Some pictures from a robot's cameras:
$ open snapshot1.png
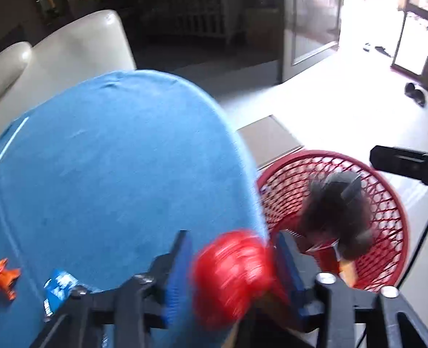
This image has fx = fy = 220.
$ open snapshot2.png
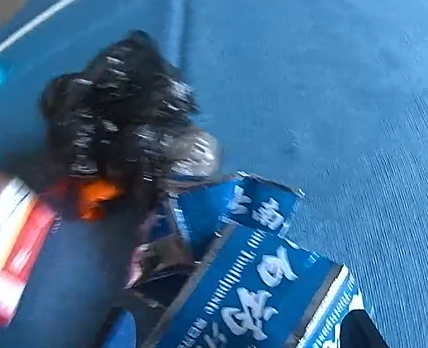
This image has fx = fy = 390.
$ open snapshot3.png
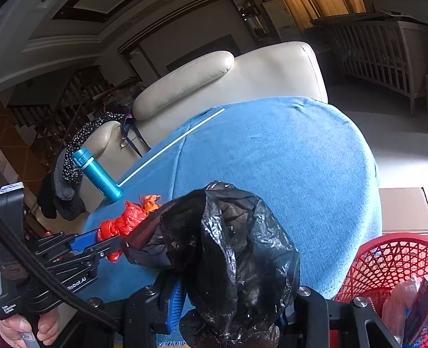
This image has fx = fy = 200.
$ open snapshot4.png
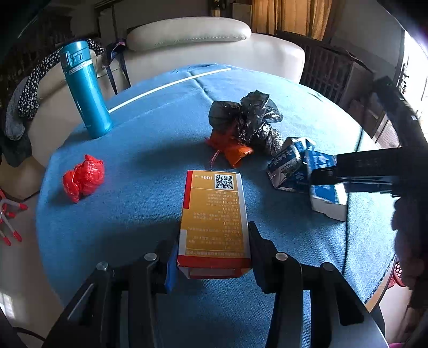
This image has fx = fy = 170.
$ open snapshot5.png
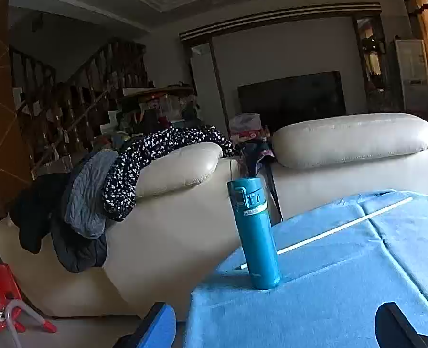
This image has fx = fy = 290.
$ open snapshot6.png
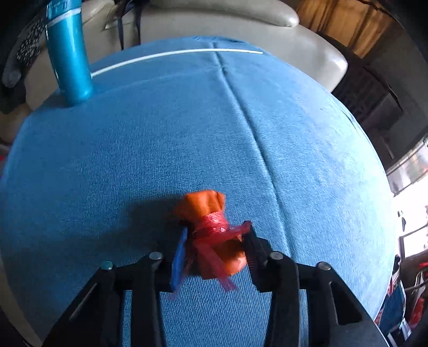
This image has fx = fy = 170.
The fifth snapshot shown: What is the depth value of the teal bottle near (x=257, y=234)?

526 millimeters

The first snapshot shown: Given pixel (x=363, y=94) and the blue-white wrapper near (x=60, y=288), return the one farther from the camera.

Pixel (x=363, y=94)

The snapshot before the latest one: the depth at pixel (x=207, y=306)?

541 millimeters

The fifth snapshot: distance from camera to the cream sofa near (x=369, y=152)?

799 millimeters

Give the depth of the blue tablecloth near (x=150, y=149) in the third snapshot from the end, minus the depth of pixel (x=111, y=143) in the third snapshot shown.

-731 millimeters

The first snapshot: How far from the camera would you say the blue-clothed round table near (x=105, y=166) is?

309 millimeters

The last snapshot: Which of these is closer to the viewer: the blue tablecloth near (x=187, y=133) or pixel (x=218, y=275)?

Pixel (x=218, y=275)

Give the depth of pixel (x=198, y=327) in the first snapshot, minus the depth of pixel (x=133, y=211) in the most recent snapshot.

35 millimeters

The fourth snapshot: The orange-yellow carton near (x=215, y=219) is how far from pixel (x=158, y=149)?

190 millimeters

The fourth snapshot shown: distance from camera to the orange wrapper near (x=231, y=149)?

219 millimeters

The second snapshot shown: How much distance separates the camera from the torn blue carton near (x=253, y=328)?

133 millimeters

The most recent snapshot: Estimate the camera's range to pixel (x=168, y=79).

236 millimeters

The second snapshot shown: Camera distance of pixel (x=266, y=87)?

262 millimeters

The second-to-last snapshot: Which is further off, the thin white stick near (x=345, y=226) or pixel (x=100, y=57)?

Pixel (x=100, y=57)

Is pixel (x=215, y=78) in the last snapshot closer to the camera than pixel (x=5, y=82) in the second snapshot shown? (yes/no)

Yes

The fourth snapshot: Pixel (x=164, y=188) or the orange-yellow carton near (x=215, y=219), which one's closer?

The orange-yellow carton near (x=215, y=219)

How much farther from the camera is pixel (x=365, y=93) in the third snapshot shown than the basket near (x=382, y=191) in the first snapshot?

1288 millimeters

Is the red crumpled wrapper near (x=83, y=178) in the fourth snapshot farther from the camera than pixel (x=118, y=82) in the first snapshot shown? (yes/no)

No

